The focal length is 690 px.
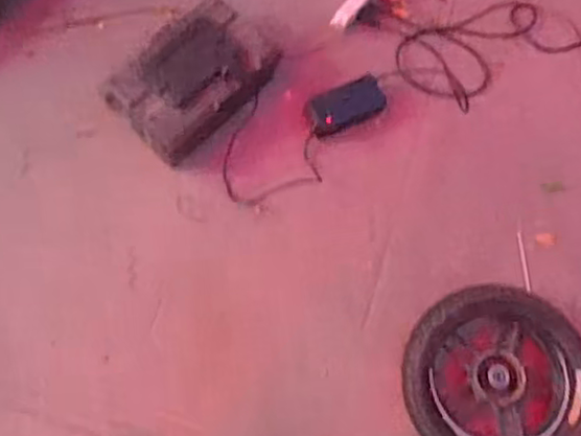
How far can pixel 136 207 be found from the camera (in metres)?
1.387

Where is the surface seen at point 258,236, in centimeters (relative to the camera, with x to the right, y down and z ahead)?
(-6.9, 3.9, 140.3)

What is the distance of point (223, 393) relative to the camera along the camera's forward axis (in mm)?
1315

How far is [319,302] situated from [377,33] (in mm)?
640

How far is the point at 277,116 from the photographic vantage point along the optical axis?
1.471 meters

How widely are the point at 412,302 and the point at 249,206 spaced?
0.380 m

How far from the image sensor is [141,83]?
53.17 inches

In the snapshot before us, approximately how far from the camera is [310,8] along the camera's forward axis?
1583 mm

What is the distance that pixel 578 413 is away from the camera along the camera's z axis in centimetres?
135.1

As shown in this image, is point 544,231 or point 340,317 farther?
point 544,231

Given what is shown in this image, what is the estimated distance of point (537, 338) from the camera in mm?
1388

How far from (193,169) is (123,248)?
0.219 m

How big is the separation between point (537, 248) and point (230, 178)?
2.199ft

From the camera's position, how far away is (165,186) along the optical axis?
4.614 feet

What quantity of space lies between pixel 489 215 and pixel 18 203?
3.281 ft

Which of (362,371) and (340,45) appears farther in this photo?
(340,45)

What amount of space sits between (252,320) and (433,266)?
39.3cm

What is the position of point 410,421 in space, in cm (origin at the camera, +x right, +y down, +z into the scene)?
(22.0, 38.4, 132.0)

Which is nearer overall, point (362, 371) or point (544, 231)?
point (362, 371)

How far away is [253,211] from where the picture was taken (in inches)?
55.88

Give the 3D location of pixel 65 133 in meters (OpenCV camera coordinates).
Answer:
(-0.493, -0.184, 1.462)
